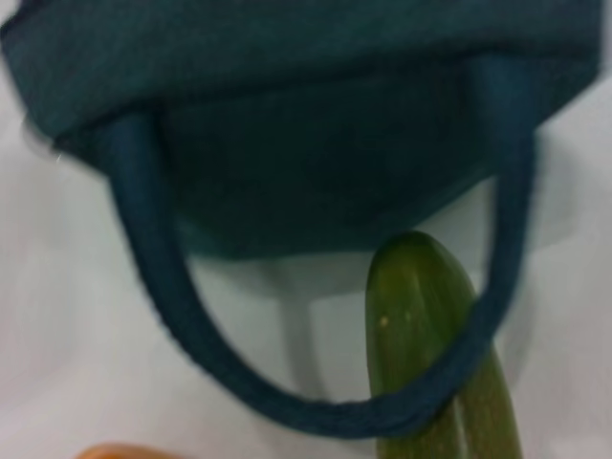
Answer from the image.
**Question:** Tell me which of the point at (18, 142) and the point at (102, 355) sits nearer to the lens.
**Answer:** The point at (102, 355)

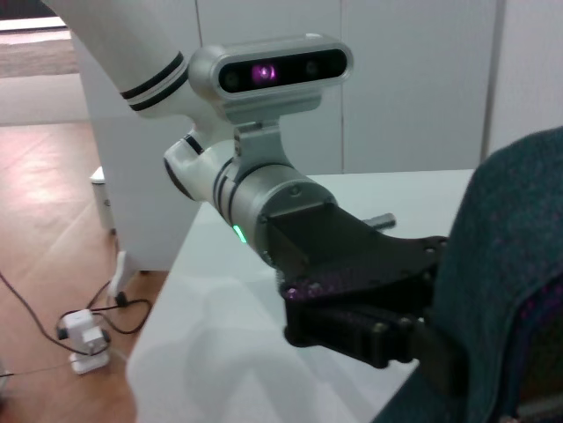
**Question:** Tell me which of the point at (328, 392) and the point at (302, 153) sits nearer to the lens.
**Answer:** The point at (328, 392)

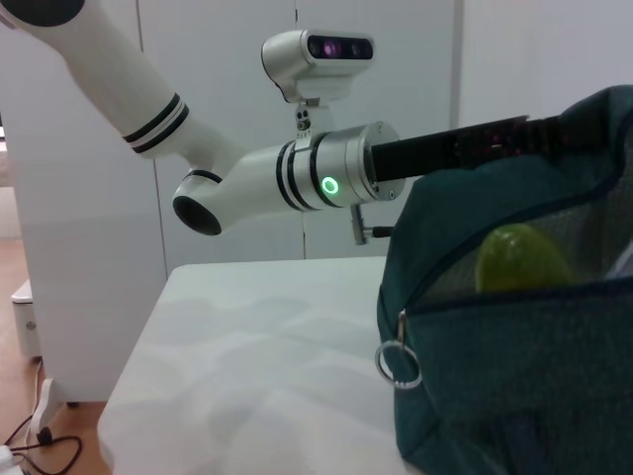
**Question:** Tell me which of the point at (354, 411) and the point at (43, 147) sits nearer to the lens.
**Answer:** The point at (354, 411)

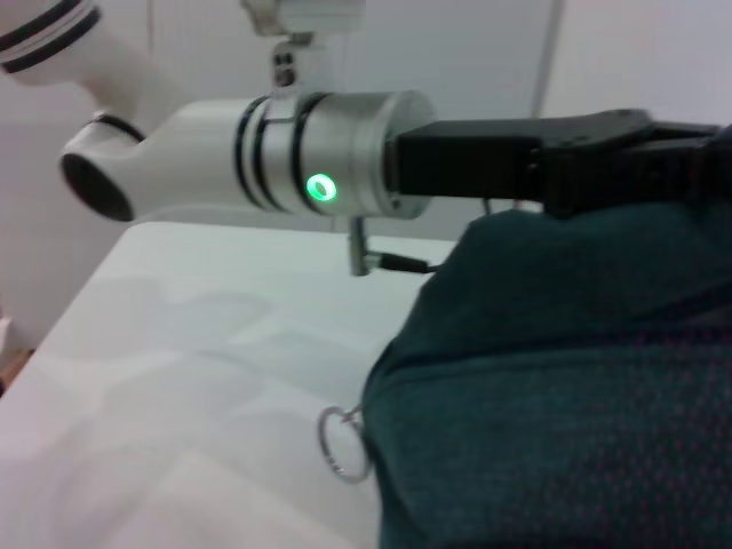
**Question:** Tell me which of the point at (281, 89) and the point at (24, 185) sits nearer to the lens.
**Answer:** The point at (281, 89)

